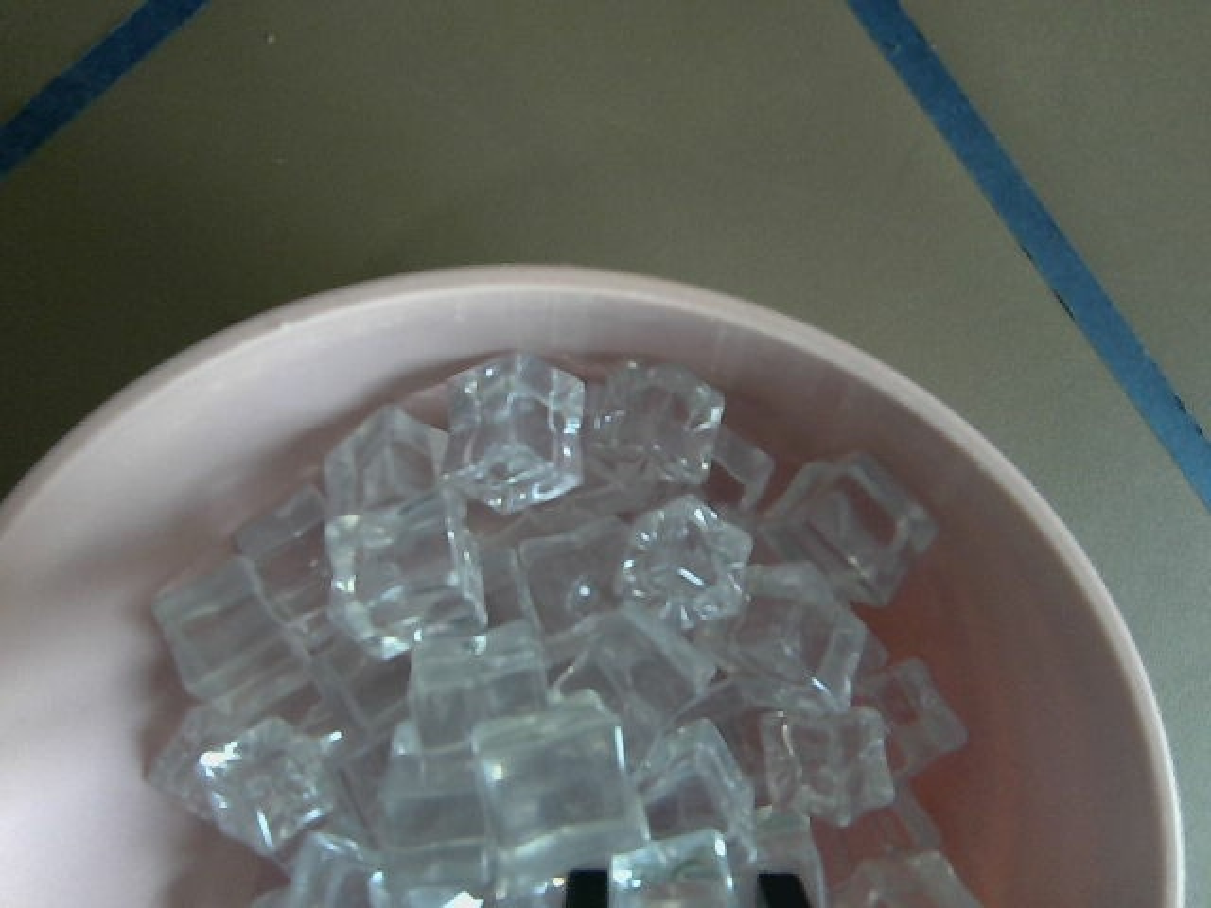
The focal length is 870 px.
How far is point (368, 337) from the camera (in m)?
0.137
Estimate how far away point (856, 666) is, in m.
0.175
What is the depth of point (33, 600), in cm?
14.2
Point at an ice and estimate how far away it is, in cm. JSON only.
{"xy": [515, 405], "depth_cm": 16.5}
